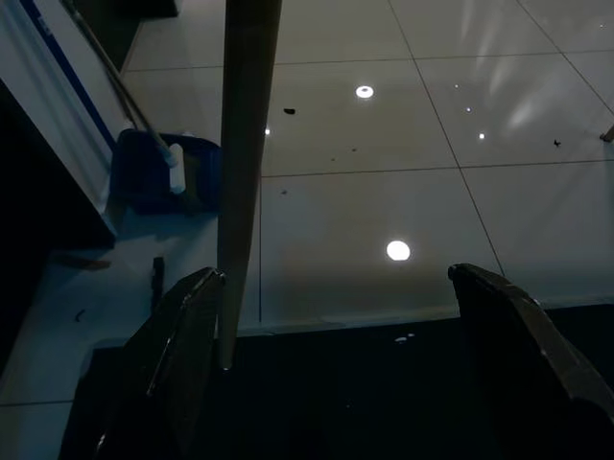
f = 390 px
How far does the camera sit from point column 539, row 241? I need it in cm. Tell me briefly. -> Roughly 99.2 centimetres.
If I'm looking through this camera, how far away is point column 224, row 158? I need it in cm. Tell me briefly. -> Depth: 39.8 centimetres.
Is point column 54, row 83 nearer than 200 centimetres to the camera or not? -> Yes.
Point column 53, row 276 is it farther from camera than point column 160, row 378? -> Yes.
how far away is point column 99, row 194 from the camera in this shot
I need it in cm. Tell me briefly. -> Maybe 91.7 centimetres.
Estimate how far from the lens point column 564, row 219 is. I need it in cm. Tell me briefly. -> 103.1 centimetres from the camera.
